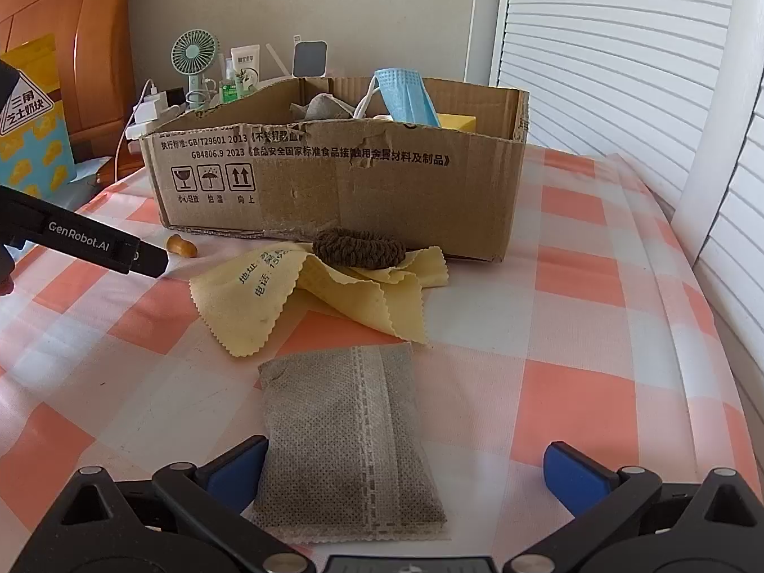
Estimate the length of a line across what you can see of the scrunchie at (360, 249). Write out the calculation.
True size ≈ 4.8 cm
Edge pixels: (312, 248), (405, 249)
Size in pixels = √((405 - 312)² + (249 - 248)²) = 93 px
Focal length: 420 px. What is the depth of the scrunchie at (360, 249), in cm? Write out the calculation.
Depth = focal length · true size / size in pixels = 420 · 4.8 / 93 = 21.7 cm
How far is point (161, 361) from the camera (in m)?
0.180
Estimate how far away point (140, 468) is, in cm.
13.7
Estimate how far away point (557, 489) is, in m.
0.129
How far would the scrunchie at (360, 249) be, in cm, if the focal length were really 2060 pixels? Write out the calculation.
Depth = focal length · true size / size in pixels = 2060 · 4.8 / 93 = 106.3 cm
